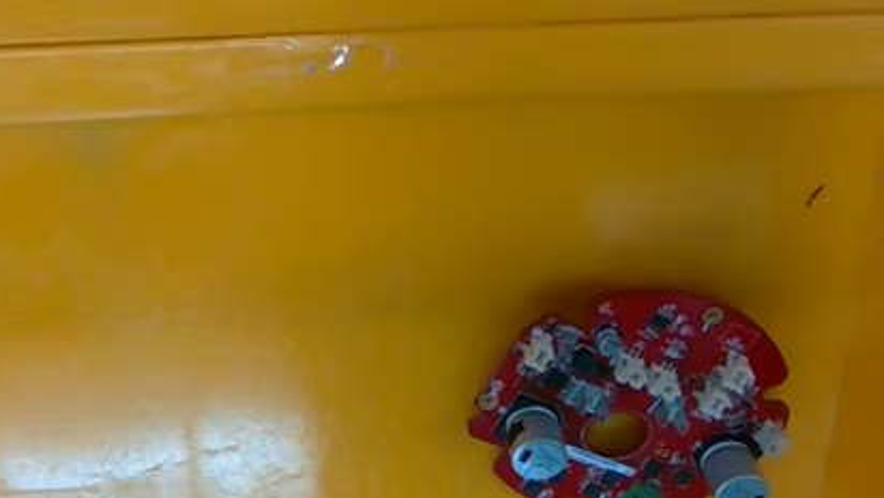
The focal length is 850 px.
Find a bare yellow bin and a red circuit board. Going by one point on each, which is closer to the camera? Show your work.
Bare yellow bin: pixel (219, 54), depth ≈ 15.8 cm
Red circuit board: pixel (689, 378), depth ≈ 24.5 cm
Comparison: 15.8 < 24.5
Closer to the camera: bare yellow bin
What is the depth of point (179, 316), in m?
0.247
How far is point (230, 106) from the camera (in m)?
0.162
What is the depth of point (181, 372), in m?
0.253
